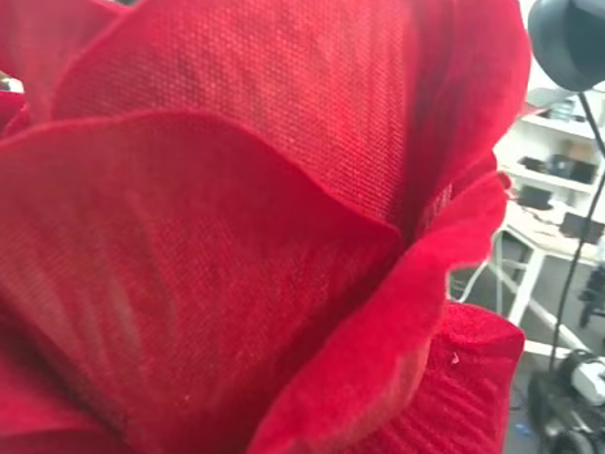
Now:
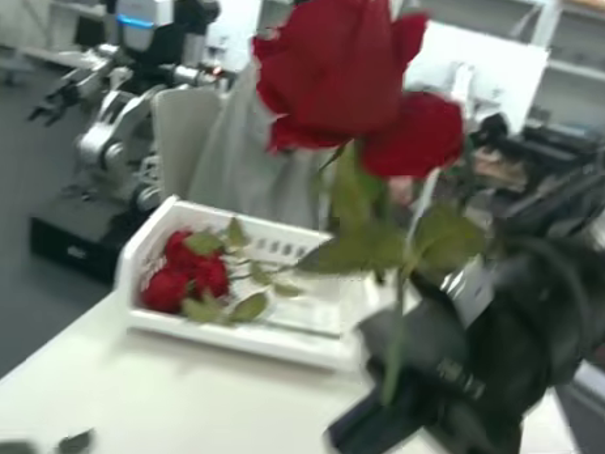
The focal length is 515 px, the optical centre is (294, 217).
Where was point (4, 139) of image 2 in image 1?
out of view
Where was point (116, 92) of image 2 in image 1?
out of view
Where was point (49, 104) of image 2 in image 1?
out of view
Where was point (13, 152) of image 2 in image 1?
out of view
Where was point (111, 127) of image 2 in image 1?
out of view
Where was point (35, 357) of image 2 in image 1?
out of view
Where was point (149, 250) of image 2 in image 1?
out of view
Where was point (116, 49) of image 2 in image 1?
out of view
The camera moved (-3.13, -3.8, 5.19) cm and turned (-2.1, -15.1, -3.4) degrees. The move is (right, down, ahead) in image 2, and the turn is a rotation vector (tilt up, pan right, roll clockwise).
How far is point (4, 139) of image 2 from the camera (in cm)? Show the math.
Match in image 1: out of view, so can't triangulate
Depth ~ 363.4 cm
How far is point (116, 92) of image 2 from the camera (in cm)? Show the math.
Match in image 1: out of view, so can't triangulate
Depth ~ 222.0 cm
